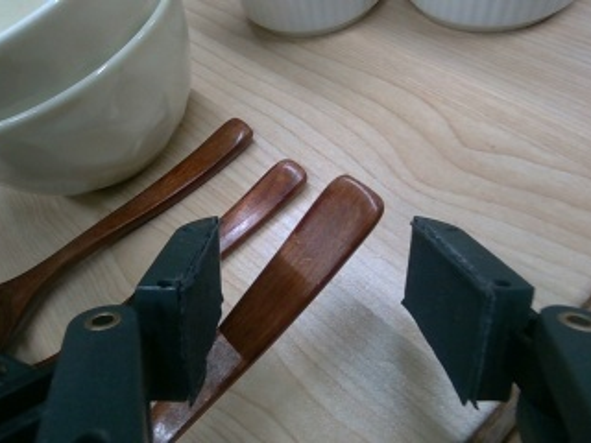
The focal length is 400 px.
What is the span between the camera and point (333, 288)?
5.52 inches

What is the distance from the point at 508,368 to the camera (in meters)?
0.072

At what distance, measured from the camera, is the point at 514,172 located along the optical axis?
0.498 ft

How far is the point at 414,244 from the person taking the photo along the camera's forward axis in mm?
95

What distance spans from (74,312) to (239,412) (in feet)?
0.254

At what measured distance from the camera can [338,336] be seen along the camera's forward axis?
0.432ft

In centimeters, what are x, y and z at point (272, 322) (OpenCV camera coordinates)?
(-0.5, 2.1, 8.3)

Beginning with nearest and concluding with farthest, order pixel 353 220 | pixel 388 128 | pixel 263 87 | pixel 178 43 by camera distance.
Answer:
pixel 353 220
pixel 178 43
pixel 388 128
pixel 263 87

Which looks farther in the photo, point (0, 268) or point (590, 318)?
point (0, 268)

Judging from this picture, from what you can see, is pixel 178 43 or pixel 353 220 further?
pixel 178 43

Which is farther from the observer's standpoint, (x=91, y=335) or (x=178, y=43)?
(x=178, y=43)

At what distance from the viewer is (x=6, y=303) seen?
0.480 feet

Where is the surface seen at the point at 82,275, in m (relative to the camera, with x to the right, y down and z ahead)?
(-0.087, 0.022, 0.160)

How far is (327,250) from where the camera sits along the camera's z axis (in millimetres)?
86

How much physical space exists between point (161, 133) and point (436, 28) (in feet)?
0.471

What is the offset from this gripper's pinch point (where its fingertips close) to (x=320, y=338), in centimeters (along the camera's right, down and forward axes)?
(0.3, 3.2, 2.0)

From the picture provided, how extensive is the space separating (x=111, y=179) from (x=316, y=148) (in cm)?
8.8

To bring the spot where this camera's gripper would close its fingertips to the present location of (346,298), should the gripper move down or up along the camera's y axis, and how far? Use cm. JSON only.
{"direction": "down", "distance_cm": 2.0}

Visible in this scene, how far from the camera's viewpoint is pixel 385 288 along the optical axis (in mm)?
137

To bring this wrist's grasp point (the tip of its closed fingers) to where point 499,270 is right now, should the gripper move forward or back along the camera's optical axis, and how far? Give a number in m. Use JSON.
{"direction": "back", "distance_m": 0.039}

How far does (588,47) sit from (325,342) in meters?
0.171

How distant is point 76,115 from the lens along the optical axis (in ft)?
0.412

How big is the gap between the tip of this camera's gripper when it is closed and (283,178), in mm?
54

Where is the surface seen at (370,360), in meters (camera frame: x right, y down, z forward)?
(0.023, 0.044, 0.126)

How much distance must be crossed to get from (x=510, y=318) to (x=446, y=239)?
0.071 feet

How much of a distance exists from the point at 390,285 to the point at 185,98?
4.59 inches

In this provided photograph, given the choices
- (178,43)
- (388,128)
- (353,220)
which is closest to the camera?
(353,220)
